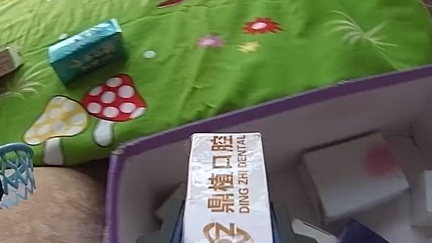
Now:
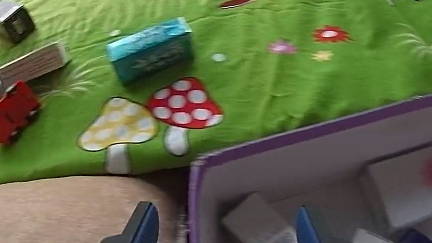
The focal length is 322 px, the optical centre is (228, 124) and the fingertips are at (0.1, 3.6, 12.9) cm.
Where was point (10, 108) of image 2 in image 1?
out of view
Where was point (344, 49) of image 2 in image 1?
[272, 39]
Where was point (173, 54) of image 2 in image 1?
[104, 53]
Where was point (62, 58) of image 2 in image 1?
[13, 62]
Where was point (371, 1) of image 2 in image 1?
out of view
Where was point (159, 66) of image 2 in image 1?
[94, 65]
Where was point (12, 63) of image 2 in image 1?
out of view
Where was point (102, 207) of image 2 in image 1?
[33, 193]
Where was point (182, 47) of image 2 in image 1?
[113, 47]
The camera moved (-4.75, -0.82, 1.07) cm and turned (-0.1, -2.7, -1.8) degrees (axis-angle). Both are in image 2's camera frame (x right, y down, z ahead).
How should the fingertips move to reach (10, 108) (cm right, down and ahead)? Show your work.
Same point in image 1: out of view, so can't triangulate
Depth by eye ≈ 23.3 cm
Right of the camera ≈ -19.0 cm
Down from the camera ≈ -1.4 cm
Offset = (right, down, depth) − fingertips = (-19.0, -1.4, 23.3) − (0.1, 3.6, 12.9) = (-19.1, -5.0, 10.4) cm
Between the fingers? no
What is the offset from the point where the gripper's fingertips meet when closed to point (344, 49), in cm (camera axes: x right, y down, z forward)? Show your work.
Same point in image 1: (272, 39)
Lens distortion: too large to triangulate
Depth by eye ≈ 26.3 cm
Right of the camera ≈ 10.1 cm
Down from the camera ≈ -6.6 cm
Offset = (right, down, depth) − fingertips = (10.1, -6.6, 26.3) − (0.1, 3.6, 12.9) = (10.0, -10.2, 13.4) cm
Between the fingers? no
